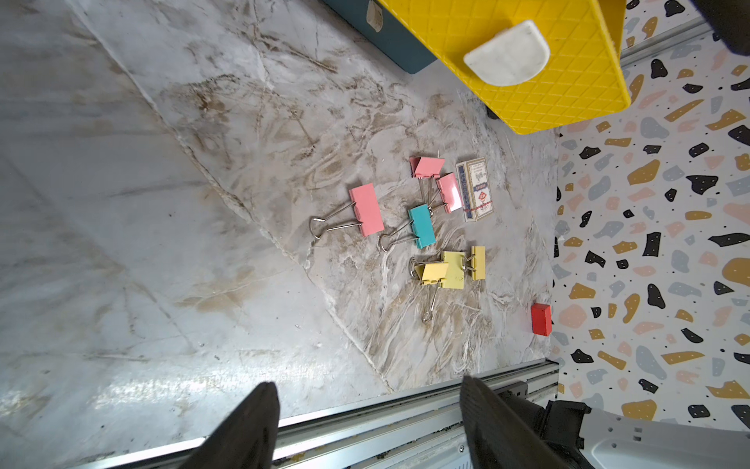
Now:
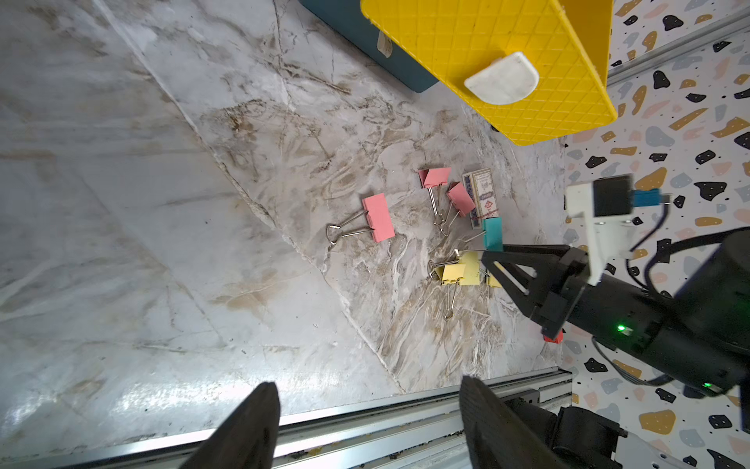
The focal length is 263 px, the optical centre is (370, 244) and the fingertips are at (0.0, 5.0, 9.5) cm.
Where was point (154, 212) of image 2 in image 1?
[106, 203]
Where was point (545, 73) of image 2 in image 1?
[557, 49]
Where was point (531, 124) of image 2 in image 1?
[534, 110]
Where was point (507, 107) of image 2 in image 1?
[510, 90]
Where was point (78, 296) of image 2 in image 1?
[13, 302]
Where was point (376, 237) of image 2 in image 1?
[364, 231]
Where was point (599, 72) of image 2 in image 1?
[616, 50]
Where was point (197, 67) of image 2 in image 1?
[155, 33]
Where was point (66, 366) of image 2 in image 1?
[2, 382]
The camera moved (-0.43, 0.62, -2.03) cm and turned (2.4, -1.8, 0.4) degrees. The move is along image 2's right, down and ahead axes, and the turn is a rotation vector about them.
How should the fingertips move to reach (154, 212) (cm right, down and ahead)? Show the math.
Match in image 1: (106, 203)
Lens distortion: small
Corrected for the turn = (106, 203) rotated by (-2.4, 1.8, -0.4) degrees = (123, 217)
Shift in x = 123 - 154 = -31 px
Pixels from centre = 123 - 370 = -247 px
Depth = (focal length * move right - pixels from centre * move ahead) / shift = (263 * (-0.43) - (-247) * (-2.03)) / (-31) = (-113.09 - 501.41) / (-31) = -614.5 / (-31) = 19.8 cm
Right of the camera = (x - centre x) * depth / focal length = (154 - 370) * 19.8 / 263 = -16.3 cm
Down from the camera = (y - centre y) * depth / focal length = (212 - 244) * 19.8 / 263 = -2.4 cm
From the fingertips = (right, down, depth) - fingertips = (-16.3, -2.4, 19.8) - (0.0, 5.0, 9.5) = (-16.3, -7.4, 10.3) cm
Between the fingers? no
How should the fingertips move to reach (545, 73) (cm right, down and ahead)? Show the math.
Match in image 1: (557, 49)
Lens distortion: small
Corrected for the turn = (557, 49) rotated by (-2.4, 1.8, -0.4) degrees = (563, 60)
Shift in x = 563 - 545 = 18 px
Pixels from centre = 563 - 370 = 193 px
Depth = (focal length * move right - pixels from centre * move ahead) / shift = (263 * (-0.43) - 193 * (-2.03)) / 18 = (-113.09 - (-391.79)) / 18 = 278.7 / 18 = 15.5 cm
Right of the camera ~ 10.3 cm
Down from the camera ~ -9.4 cm
From the fingertips = (right, down, depth) - fingertips = (10.3, -9.4, 15.5) - (0.0, 5.0, 9.5) = (10.3, -14.4, 6.0) cm
Between the fingers? no
